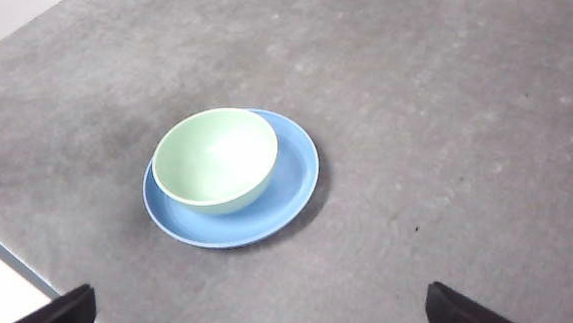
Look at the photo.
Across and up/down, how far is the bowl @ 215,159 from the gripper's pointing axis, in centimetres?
Left by 5.3 centimetres and down by 9.0 centimetres
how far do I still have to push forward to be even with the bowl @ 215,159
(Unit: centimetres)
40.9 centimetres
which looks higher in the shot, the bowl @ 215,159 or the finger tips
The bowl @ 215,159
